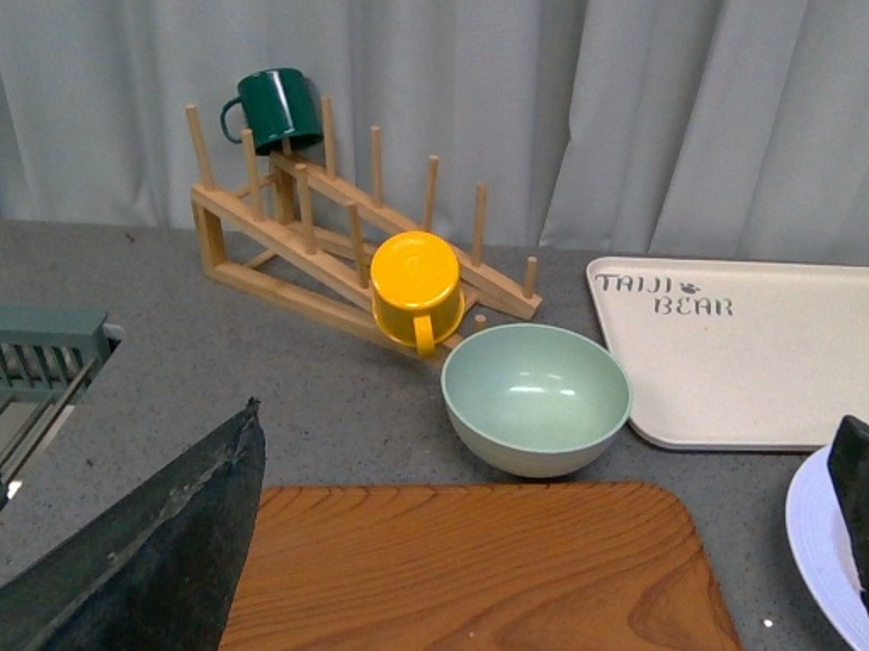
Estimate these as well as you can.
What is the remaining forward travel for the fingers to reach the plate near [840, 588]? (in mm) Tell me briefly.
Roughly 177 mm.
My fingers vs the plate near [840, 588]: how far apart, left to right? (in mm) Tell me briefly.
199 mm right or so.
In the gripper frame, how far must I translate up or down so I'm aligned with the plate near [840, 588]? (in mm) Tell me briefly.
Move 266 mm down.
